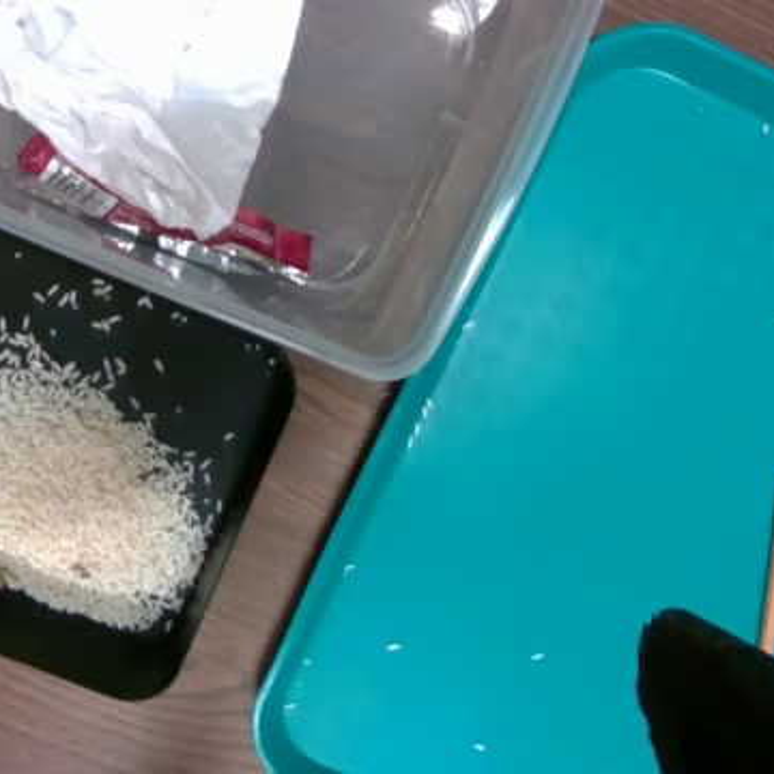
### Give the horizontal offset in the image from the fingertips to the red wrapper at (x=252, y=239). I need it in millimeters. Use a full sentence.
The off-center distance of the red wrapper at (x=252, y=239) from the gripper centerline is 23 millimeters to the left.

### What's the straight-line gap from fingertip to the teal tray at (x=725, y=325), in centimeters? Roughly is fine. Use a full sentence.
The gap between the jaw tips and the teal tray at (x=725, y=325) is about 32 centimeters.

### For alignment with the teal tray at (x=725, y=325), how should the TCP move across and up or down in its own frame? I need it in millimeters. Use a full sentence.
The sideways and vertical offset from the gripper's axis to the teal tray at (x=725, y=325) is 199 millimeters to the right and 46 millimeters down.

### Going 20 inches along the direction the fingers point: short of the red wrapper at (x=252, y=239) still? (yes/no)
No

